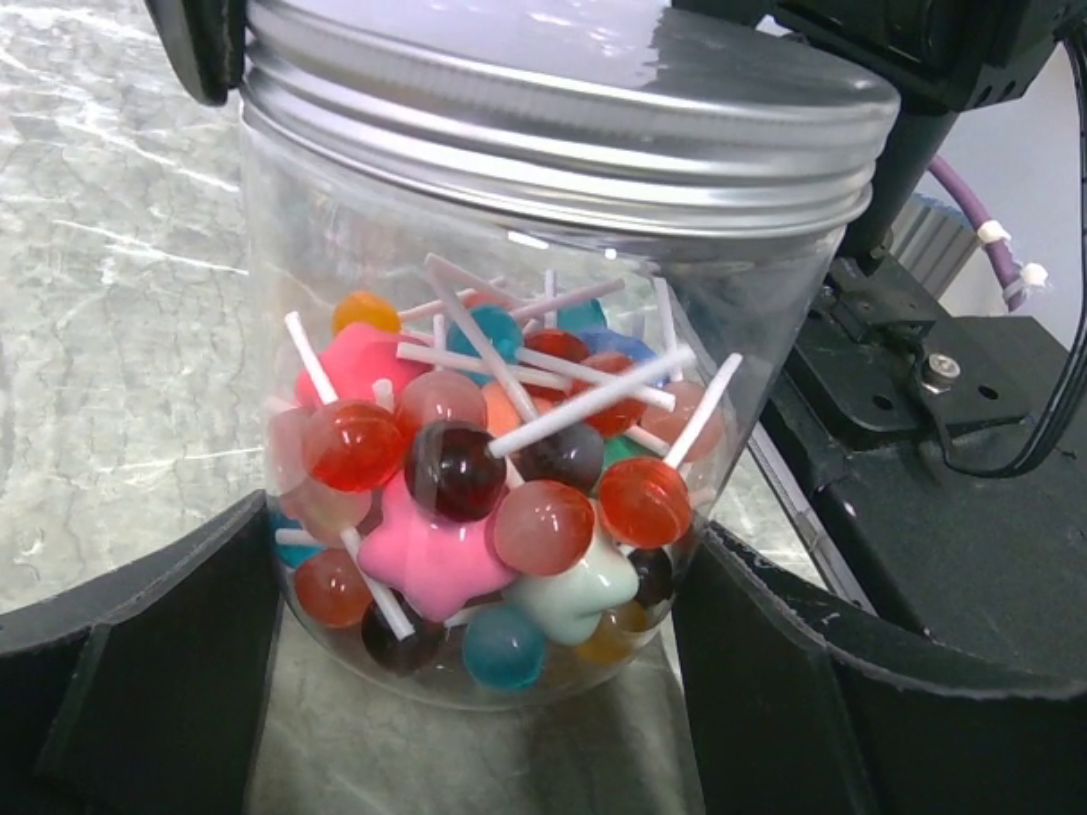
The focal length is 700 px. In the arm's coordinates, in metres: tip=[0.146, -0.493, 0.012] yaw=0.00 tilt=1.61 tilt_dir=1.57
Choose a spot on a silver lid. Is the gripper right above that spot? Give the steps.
Silver lid: pixel (606, 115)
Where the gripper would land: (485, 517)
Gap right in the image ≈ 0.001 m
Gap up in the image ≈ -0.021 m (measured in the arm's xy plane; from this camera angle, the point appears above the landing spot)
Image right, in the arm's axes = (cos(yaw), sin(yaw)) = (cos(0.00), sin(0.00)) = (1.000, 0.000)
Image up, in the arm's axes = (-sin(yaw), cos(yaw)) = (0.000, 1.000)
Move = gap right · image right + gap up · image up = 0.001 · (1.000, 0.000) + (-0.021) · (0.000, 1.000) = (0.001, -0.021) m
New position = tip + move = (0.146, -0.493) + (0.001, -0.021) = (0.147, -0.514) m
Length of the move = √(0.001² + (-0.021)²) = 0.021 m
Lined up (within 0.02 m)? 0.021 ≥ 0.02, so no
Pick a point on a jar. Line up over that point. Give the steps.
Jar: pixel (545, 224)
Where the gripper would land: (485, 517)
Gap right in the image ≈ -0.003 m
Gap up in the image ≈ -0.024 m (measured in the arm's xy plane; from this camera angle, the point appears above the landing spot)
Image right, in the arm's axes = (cos(yaw), sin(yaw)) = (cos(0.00), sin(0.00)) = (1.000, 0.000)
Image up, in the arm's axes = (-sin(yaw), cos(yaw)) = (0.000, 1.000)
Move = gap right · image right + gap up · image up = -0.003 · (1.000, 0.000) + (-0.024) · (0.000, 1.000) = (-0.003, -0.024) m
New position = tip + move = (0.146, -0.493) + (-0.003, -0.024) = (0.143, -0.517) m
Length of the move = √((-0.003)² + (-0.024)²) = 0.024 m
Lined up before the move (within 0.02 m)? 0.024 ≥ 0.02, so no
